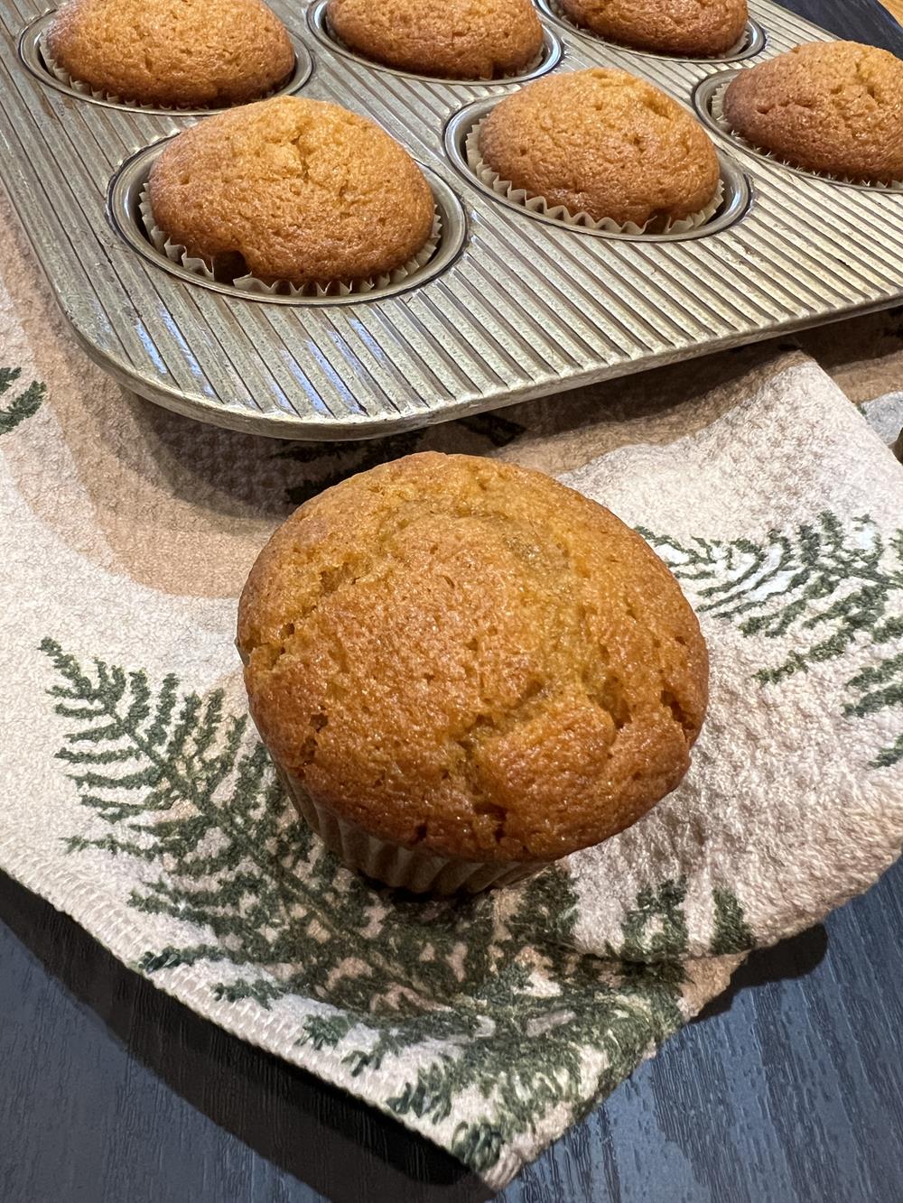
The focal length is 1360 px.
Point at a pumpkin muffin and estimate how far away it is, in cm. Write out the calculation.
Pixel: (466, 669)
Endpoints: (242, 604), (693, 737)
Size in the image = √((693 - 242)² + (737 - 604)²) = 470 px
True size ≈ 7.6 cm
Distance from the camera = focal length × true size / size in the image = 1360 × 7.6 / 470 = 22.0 cm
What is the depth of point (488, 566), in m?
0.222
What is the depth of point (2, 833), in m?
0.225
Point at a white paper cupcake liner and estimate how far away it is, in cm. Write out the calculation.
Pixel: (288, 286)
Endpoints: (151, 241), (425, 264)
Size in the image = √((425 - 151)² + (264 - 241)²) = 275 px
True size ≈ 5.8 cm
Distance from the camera = focal length × true size / size in the image = 1360 × 5.8 / 275 = 28.7 cm
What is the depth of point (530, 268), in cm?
29.3
